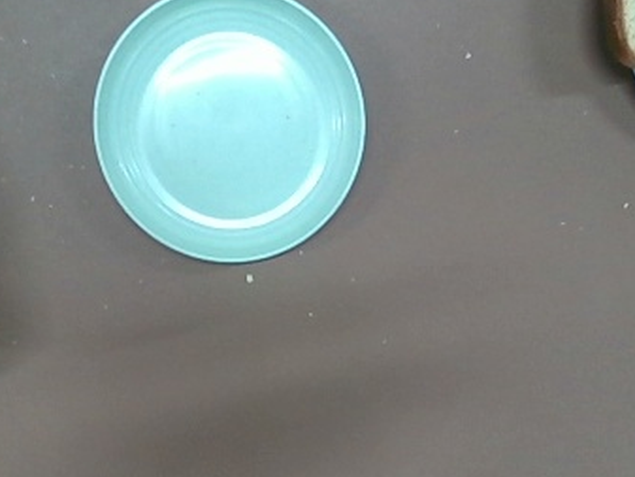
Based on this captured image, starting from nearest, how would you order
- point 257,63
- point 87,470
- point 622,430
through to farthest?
point 257,63 → point 87,470 → point 622,430

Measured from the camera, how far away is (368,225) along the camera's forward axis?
1.944ft

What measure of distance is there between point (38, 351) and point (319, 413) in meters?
0.237

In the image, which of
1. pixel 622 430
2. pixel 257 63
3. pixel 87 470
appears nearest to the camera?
pixel 257 63

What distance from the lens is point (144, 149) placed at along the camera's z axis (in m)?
0.553

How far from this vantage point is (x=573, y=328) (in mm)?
627

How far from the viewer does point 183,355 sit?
1.932 feet

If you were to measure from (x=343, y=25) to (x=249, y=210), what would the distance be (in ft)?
0.508

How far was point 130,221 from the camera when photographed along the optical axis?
22.39 inches

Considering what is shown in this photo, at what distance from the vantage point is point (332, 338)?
0.602 meters

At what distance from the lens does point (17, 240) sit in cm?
55.9

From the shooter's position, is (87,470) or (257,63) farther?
(87,470)

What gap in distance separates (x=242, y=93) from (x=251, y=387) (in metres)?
0.235

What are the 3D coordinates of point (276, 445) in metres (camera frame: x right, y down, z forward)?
(-0.036, 0.177, 0.609)

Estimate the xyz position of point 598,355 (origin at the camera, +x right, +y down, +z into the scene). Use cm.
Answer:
(24.2, 10.2, 63.3)

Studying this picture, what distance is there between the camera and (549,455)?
0.642m

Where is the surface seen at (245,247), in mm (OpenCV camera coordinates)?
(-56, 8, 566)

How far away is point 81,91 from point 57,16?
5.5 centimetres

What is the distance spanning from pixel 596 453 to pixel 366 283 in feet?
0.870

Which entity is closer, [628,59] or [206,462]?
[628,59]

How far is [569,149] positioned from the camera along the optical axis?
0.604m

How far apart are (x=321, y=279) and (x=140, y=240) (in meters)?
0.147

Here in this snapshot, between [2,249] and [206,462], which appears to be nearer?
[2,249]
